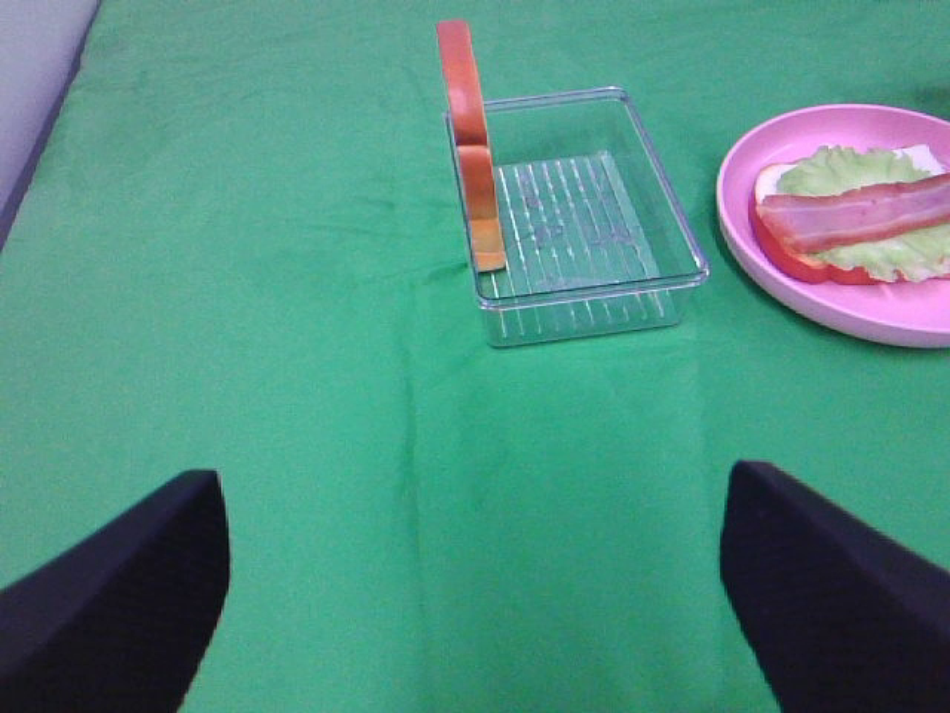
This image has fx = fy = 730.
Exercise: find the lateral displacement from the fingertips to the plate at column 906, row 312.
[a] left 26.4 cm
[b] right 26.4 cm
[b] right 26.4 cm
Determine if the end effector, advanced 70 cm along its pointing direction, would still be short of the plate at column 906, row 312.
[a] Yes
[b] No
[b] No
